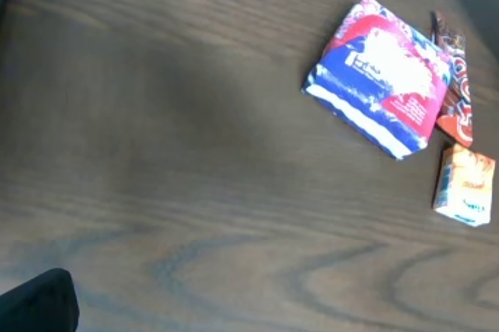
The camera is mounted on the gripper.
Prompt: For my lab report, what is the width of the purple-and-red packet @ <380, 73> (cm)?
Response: 13.8 cm

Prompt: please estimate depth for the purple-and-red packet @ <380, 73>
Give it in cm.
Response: 46.4 cm

